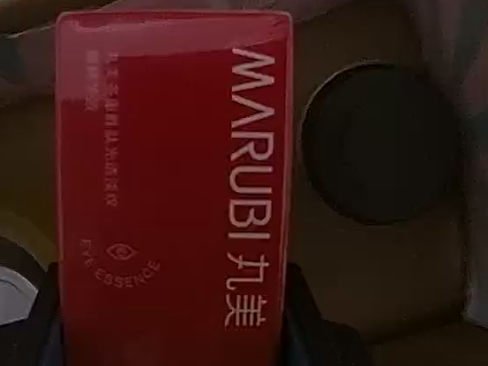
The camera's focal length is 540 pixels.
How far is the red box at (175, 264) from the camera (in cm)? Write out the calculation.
True size: about 4.1 cm
Opposite edges: (60, 264), (283, 264)
Size in pixels = 283 - 60 = 223 px
Depth = focal length * true size / size in pixels = 540 * 4.1 / 223 = 9.9 cm
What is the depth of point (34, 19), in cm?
14.1
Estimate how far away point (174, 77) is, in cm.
9.2
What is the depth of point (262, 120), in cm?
9.0
